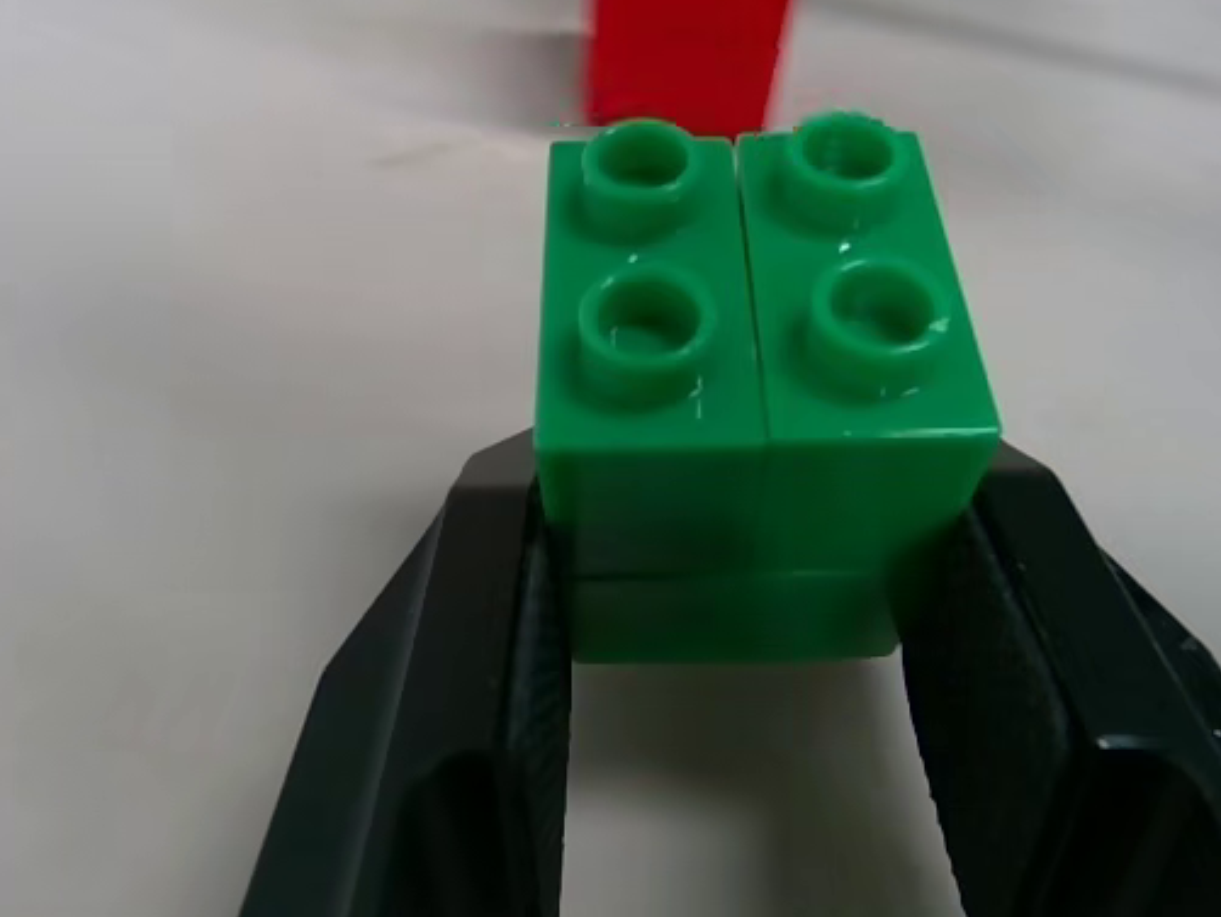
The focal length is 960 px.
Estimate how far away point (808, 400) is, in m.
0.07
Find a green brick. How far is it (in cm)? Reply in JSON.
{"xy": [650, 429], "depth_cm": 6.9}
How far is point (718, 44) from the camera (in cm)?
15.5
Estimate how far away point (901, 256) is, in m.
0.08
